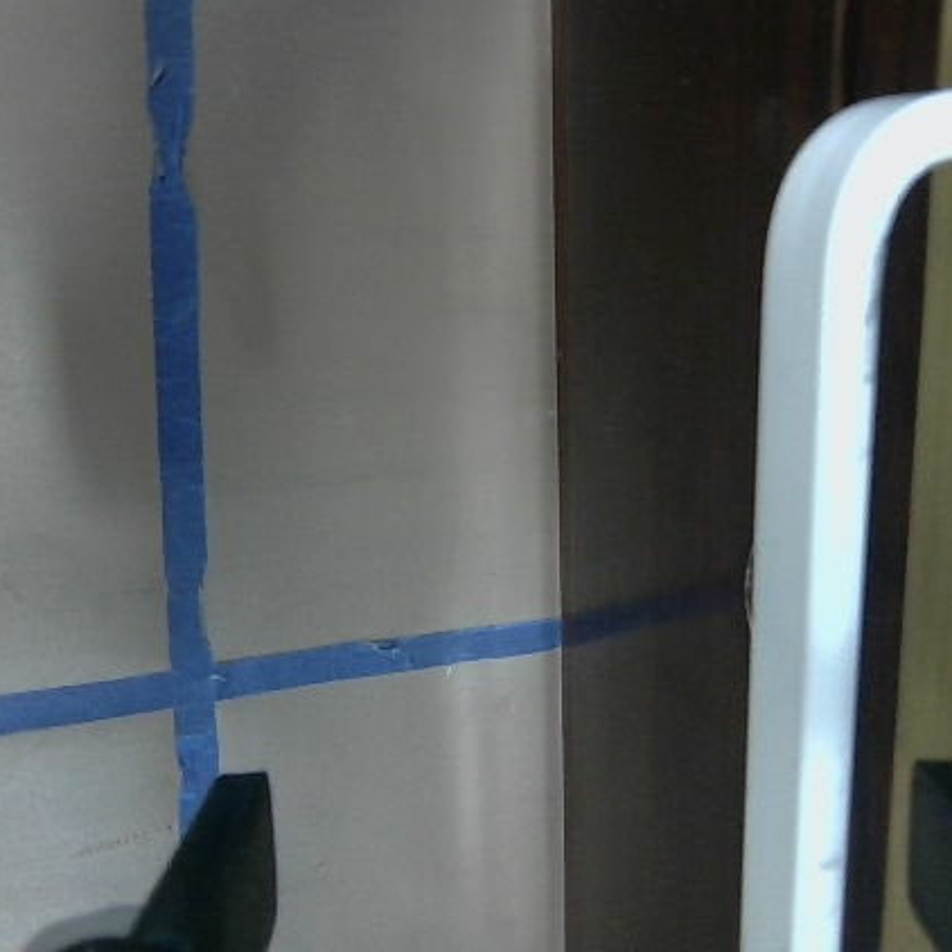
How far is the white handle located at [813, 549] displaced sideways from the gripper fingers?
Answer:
It's 2.4 centimeters to the right.
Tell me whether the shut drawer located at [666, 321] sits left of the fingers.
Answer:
no
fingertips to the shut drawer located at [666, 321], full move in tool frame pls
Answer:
Move the gripper 2.1 centimeters to the right, 7.1 centimeters up and 6.1 centimeters forward.
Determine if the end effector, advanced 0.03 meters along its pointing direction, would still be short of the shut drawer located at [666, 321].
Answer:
yes
